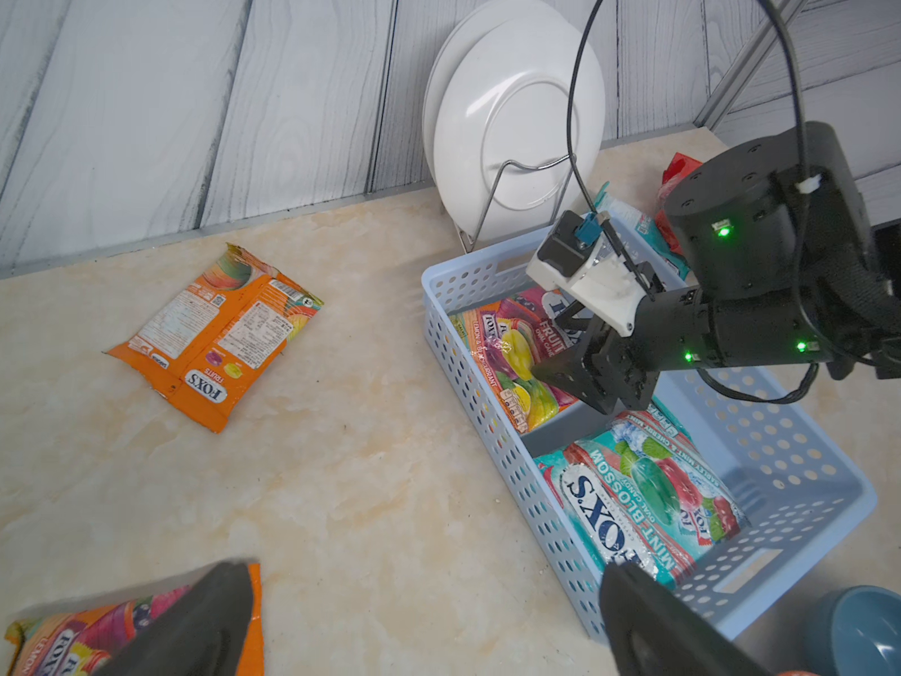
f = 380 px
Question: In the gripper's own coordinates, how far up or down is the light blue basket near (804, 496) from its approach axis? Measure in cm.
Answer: down: 16.7 centimetres

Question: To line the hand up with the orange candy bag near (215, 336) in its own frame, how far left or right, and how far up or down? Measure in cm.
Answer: left: 19.5 centimetres, down: 6.4 centimetres

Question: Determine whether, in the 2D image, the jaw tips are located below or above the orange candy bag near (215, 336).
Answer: below

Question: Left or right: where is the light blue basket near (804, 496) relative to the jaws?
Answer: right

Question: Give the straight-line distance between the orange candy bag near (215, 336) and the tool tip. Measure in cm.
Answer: 34.4 centimetres

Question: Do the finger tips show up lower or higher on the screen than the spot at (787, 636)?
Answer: higher

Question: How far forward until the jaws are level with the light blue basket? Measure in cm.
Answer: 18.4 centimetres

